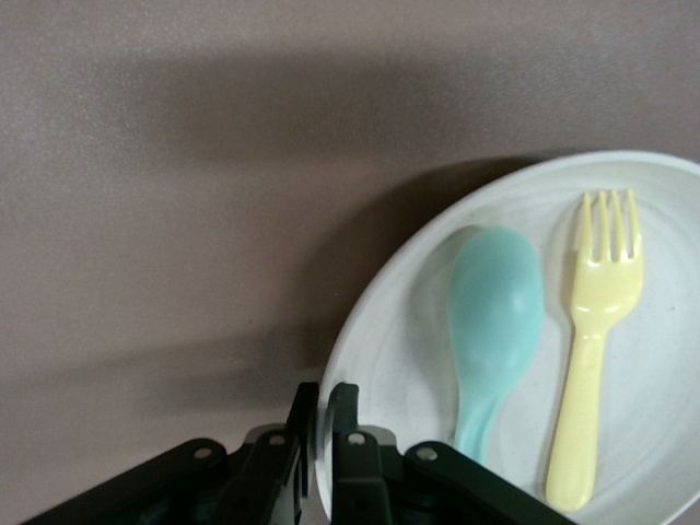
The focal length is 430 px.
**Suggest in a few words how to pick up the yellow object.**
Grip it by the handle

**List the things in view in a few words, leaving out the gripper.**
Plate, spoon and fork

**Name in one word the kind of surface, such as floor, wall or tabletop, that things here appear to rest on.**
Tabletop

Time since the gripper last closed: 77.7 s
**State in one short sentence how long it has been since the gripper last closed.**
The gripper last closed 77.7 seconds ago.

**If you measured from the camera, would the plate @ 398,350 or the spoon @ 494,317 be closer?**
Looking at the plate @ 398,350 and the spoon @ 494,317, what sits nearer the lens is the spoon.

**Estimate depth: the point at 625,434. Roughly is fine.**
The distance from the camera to the point at 625,434 is 21 centimeters.

